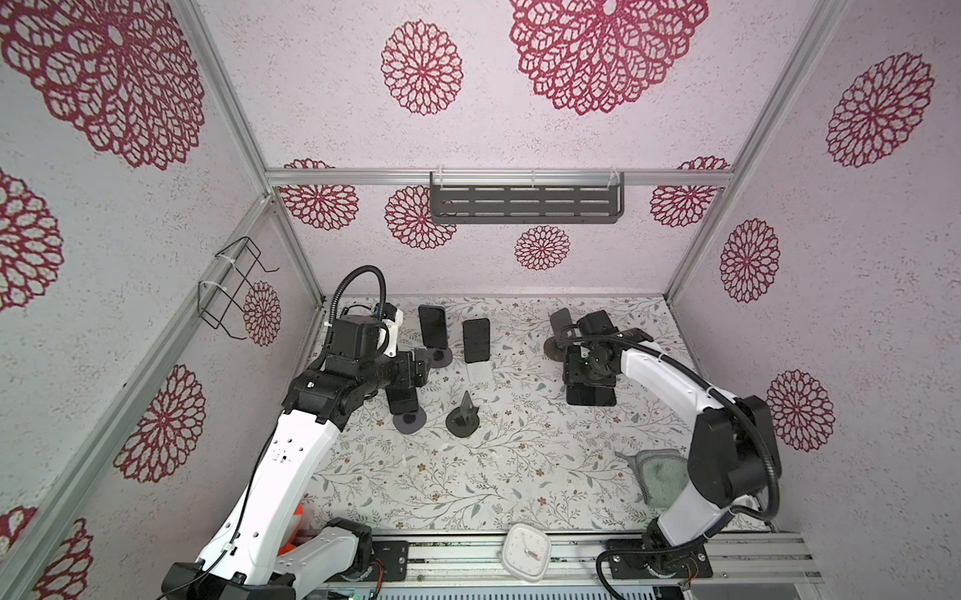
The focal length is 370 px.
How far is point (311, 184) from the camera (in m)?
0.98
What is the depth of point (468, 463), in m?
0.89
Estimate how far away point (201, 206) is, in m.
0.75
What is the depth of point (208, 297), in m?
0.73
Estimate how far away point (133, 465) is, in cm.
61.0
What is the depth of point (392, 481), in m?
0.86
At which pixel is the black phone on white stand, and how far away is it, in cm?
(477, 329), 95.2 cm
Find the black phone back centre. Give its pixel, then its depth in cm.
(434, 329), 99.6 cm
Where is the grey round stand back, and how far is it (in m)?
(435, 357), 1.065 m
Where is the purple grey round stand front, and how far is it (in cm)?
(412, 421), 95.6 cm
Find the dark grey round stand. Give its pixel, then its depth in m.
(463, 420), 0.880 m
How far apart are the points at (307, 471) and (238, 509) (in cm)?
7.6
